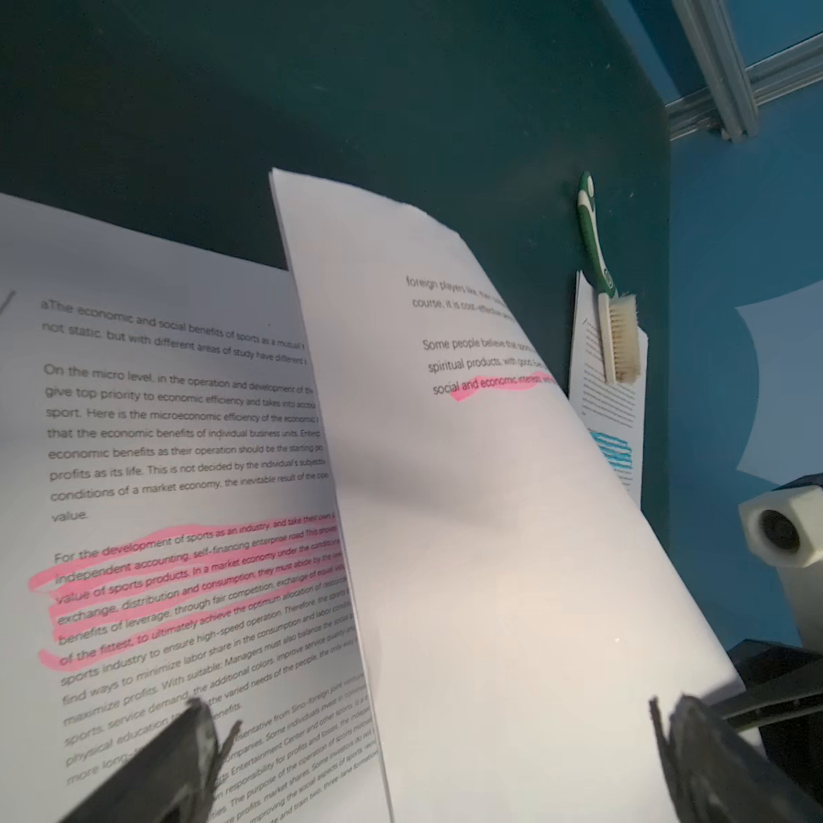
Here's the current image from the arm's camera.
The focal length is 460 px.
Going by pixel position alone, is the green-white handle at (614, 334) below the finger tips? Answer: no
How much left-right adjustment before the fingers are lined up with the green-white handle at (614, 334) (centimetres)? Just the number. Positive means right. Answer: 17.0
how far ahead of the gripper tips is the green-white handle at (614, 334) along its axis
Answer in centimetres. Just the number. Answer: 39.2
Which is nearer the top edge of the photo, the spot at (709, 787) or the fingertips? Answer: the fingertips
